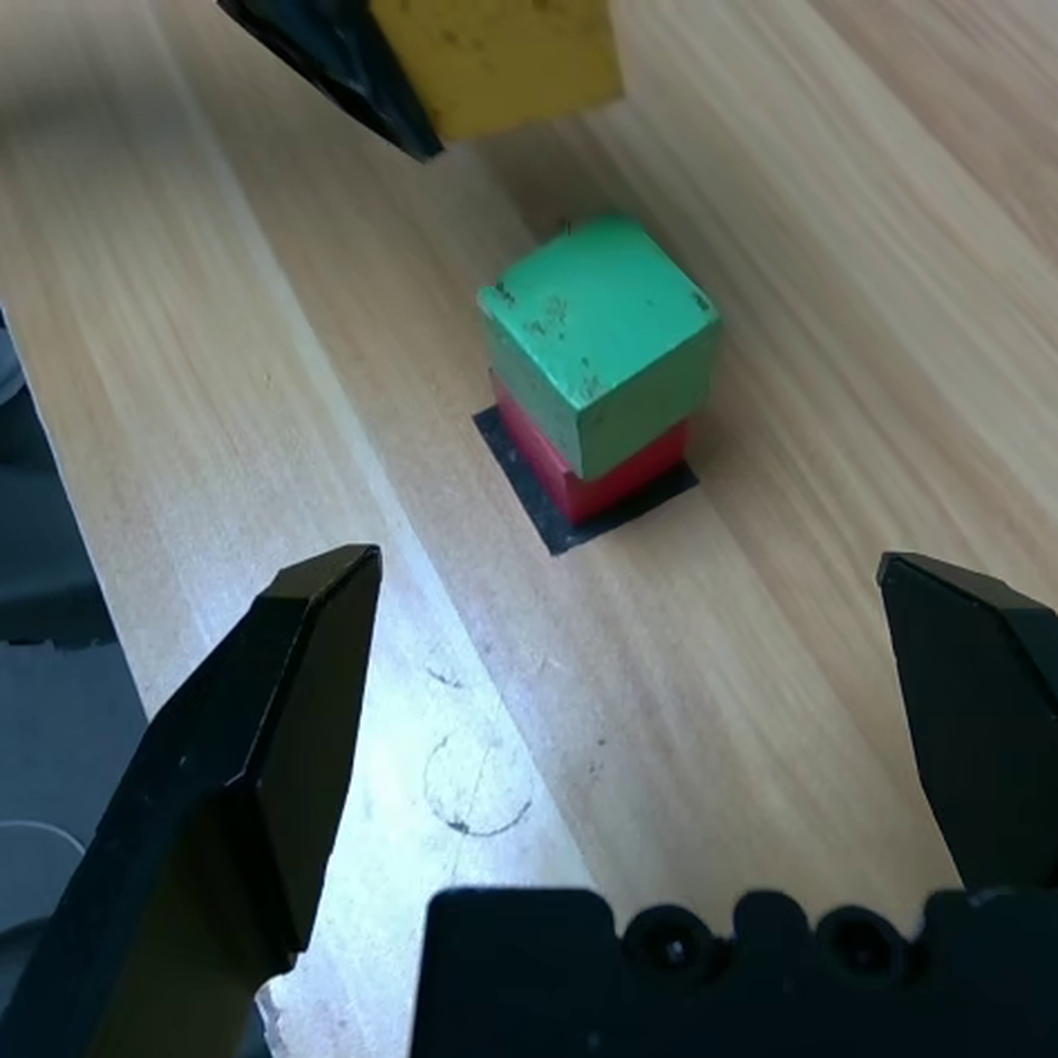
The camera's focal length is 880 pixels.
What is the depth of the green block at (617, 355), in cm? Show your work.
Real span ~ 5.3 cm
Edges: (537, 251), (672, 426)
Span in the image = sqrt((672 - 537)**2 + (426 - 251)**2) = 221 px
Depth = focal length * real span / span in the image = 880 * 5.3 / 221 = 21.1 cm
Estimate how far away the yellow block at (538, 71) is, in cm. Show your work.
Real span ~ 3.8 cm
Edges: (405, 71), (618, 71)
Span in the image = 618 - 405 = 213 px
Depth = focal length * real span / span in the image = 880 * 3.8 / 213 = 15.7 cm
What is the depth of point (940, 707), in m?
0.110
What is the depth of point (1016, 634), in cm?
9.6
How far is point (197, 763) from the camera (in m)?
0.080
